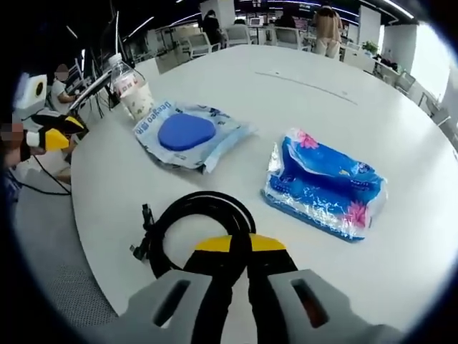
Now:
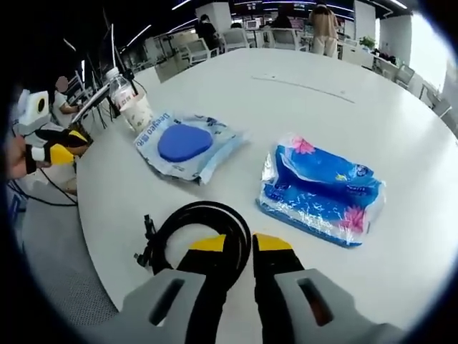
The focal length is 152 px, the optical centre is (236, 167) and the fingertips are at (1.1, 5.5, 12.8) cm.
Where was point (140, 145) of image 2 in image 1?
[139, 133]
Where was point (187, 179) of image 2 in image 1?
[190, 167]
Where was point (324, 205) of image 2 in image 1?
[328, 199]
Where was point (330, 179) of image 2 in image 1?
[335, 173]
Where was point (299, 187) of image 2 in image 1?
[304, 180]
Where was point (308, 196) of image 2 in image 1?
[313, 189]
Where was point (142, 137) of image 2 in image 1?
[141, 125]
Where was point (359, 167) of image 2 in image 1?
[361, 164]
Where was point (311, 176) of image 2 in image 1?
[317, 169]
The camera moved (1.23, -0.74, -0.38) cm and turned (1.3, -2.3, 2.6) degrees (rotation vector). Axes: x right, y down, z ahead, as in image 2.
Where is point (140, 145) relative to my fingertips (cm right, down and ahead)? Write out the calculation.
In image 1: (139, 133)
Lens distortion: too large to triangulate
Depth by eye ≈ 25.3 cm
Right of the camera ≈ -18.8 cm
Down from the camera ≈ -4.2 cm
From the fingertips = (right, down, depth) − fingertips = (-18.8, -4.2, 25.3) − (1.1, 5.5, 12.8) = (-19.9, -9.7, 12.5) cm
Between the fingers? no
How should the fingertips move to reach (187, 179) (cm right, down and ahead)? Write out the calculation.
In image 1: (190, 167)
Lens distortion: small
Corrected for the turn = (190, 167) rotated by (-1.3, 2.3, -2.6) degrees = (197, 172)
Parallax in x = 197 − 187 = 10 px
Pixels from centre = 197 − 236 = -39 px
Depth = (focal length × move right − pixels from centre × move ahead) / parallax = (152 × 1.23 − (-39) × (-0.38)) / 10 = (186.96 − 14.82) / 10 = 172.14 / 10 = 17.2 cm
Right of the camera ≈ -5.7 cm
Down from the camera ≈ 1.4 cm
From the fingertips = (right, down, depth) − fingertips = (-5.7, 1.4, 17.2) − (1.1, 5.5, 12.8) = (-6.8, -4.1, 4.4) cm
Between the fingers? no
